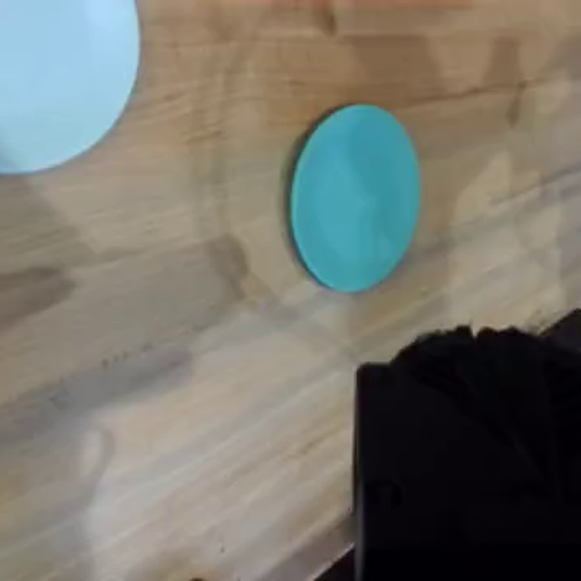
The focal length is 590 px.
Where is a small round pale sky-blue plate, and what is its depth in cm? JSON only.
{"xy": [355, 171], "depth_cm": 36.5}
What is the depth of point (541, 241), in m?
0.567
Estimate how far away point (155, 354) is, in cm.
29.8
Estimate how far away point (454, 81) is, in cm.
42.4
